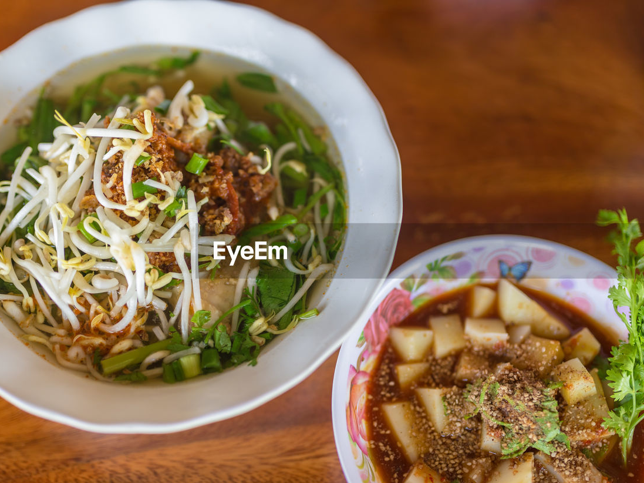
**Question:** Depth to the chopped scallion near (131, 356), please.
A. 44 in
B. 11 in
C. 21 in
**Answer:** B.

